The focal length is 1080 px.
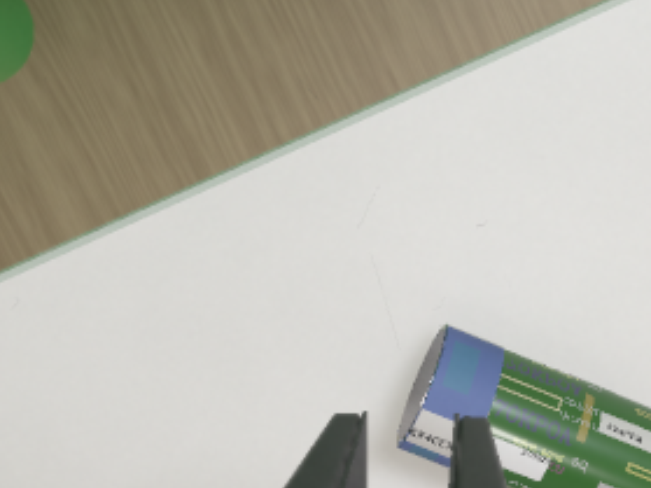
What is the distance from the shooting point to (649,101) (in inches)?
10.77

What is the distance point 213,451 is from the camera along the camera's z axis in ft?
0.982

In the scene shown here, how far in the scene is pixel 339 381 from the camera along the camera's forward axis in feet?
0.963

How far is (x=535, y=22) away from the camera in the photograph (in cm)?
86.4

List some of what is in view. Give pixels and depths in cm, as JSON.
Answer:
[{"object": "battery", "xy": [540, 428], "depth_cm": 25.8}]

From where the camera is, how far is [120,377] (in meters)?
0.298
